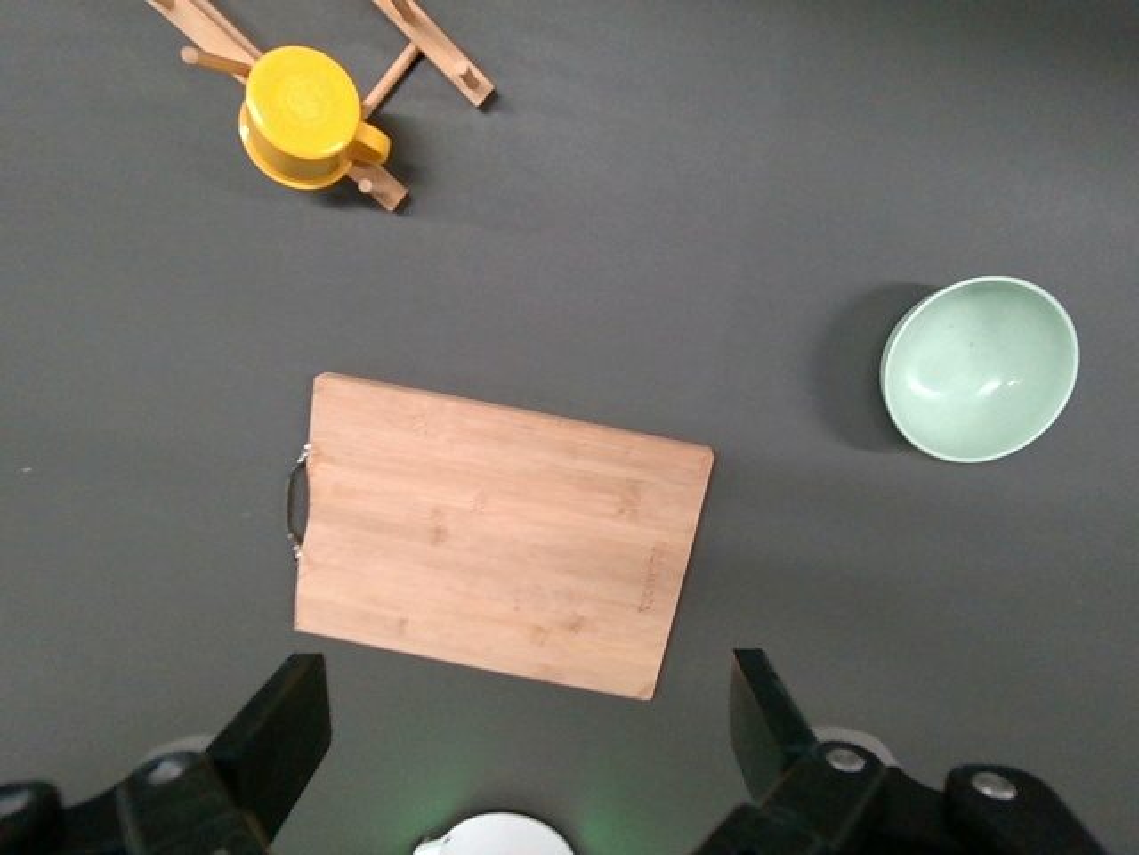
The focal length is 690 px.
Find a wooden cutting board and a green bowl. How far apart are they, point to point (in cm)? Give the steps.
Wooden cutting board: pixel (484, 535), depth ≈ 59.0 cm
Green bowl: pixel (983, 357), depth ≈ 53.2 cm
Offset in the image plane ≈ 42.0 cm
Depth offset = 59.0 - 53.2 = 5.8 cm
Total distance = sqrt(offset in the image plane^2 + depth offset^2) = sqrt(42.0^2 + 5.8^2) = 42.4 cm
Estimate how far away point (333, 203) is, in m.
0.539
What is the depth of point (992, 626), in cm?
59.6
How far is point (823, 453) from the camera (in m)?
0.567
